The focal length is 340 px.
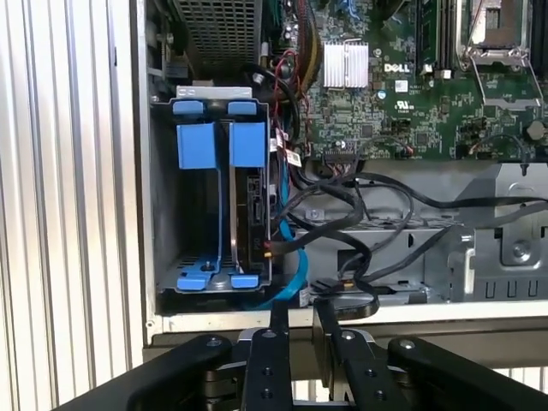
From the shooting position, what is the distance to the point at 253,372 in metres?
0.094

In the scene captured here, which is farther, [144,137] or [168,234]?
[168,234]

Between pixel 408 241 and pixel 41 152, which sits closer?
pixel 408 241

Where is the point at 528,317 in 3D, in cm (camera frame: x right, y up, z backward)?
(16.0, -6.7, -21.0)

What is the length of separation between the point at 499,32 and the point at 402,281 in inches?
11.07

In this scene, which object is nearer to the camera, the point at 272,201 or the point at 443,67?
the point at 272,201

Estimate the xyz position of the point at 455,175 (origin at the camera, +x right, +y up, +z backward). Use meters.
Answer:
(0.199, 0.038, -0.366)

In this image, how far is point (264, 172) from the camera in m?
0.208

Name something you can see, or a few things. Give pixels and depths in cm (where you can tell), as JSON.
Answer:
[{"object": "flat connector", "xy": [348, 284], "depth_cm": 23.2}, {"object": "disk", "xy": [254, 214], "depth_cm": 21.0}, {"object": "perforated cage", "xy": [213, 26], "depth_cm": 22.9}, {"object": "blue cable", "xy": [301, 267]}]

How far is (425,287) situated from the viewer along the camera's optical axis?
10.30 inches

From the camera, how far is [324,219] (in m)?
0.359

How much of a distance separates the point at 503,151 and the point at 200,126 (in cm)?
32.9

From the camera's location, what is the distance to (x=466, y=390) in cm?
8.7

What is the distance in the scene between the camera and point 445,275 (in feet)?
0.789

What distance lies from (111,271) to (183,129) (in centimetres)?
21.6

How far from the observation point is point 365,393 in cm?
8.3

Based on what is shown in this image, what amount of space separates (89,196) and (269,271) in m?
0.231

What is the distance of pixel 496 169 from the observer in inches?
11.03
